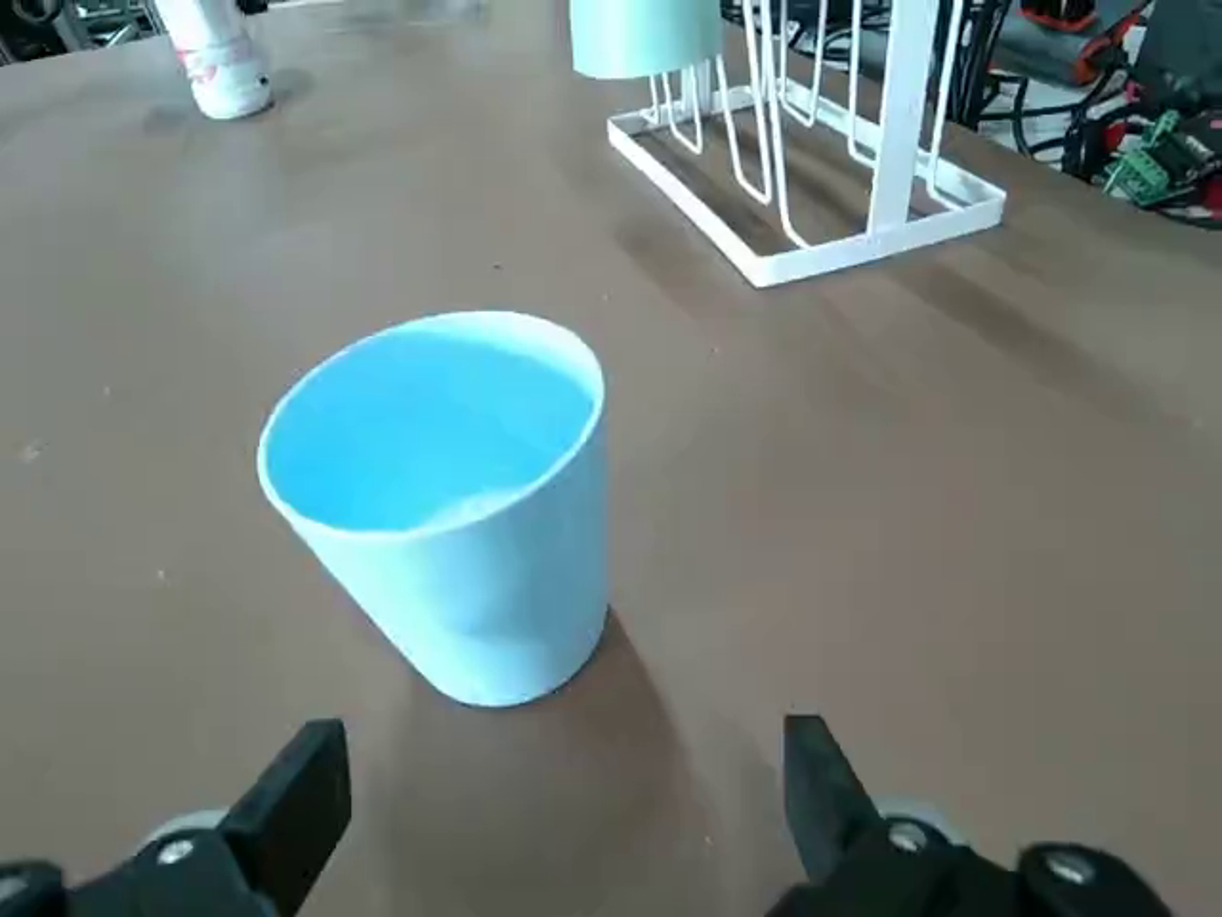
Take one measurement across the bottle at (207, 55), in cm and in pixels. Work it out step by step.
Actual span ≈ 6.2 cm
Opposite edges: (183, 66), (250, 38)
Span in the image = √((250 - 183)² + (66 - 38)²) = 73 px
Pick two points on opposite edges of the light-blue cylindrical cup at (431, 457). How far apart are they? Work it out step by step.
Actual span ≈ 9.8 cm
Opposite edges: (429, 318), (435, 687)
Span in the image = √((435 - 429)² + (687 - 318)²) = 369 px
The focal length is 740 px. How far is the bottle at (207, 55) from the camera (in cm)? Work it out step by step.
Distance = focal length × actual span / span in the image = 740 × 6.2 / 73 = 62.8 cm
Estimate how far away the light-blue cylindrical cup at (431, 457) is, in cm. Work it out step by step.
Distance = focal length × actual span / span in the image = 740 × 9.8 / 369 = 19.7 cm
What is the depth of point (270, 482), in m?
0.156
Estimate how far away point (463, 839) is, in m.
0.176
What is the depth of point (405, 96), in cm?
64.1
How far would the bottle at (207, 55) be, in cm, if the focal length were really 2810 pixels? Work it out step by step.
Distance = focal length × actual span / span in the image = 2810 × 6.2 / 73 = 238.7 cm
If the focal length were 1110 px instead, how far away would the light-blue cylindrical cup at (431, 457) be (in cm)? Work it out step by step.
Distance = focal length × actual span / span in the image = 1110 × 9.8 / 369 = 29.5 cm
